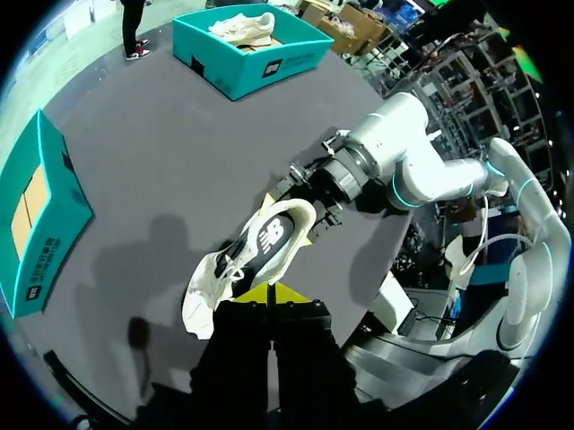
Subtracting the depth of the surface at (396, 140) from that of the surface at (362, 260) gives 175 mm.
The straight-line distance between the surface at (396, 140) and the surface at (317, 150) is 212 mm.
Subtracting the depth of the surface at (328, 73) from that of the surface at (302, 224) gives -241 mm.
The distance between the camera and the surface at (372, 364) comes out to 472 mm.
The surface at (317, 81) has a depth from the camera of 501 mm.
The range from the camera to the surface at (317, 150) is 441 mm.
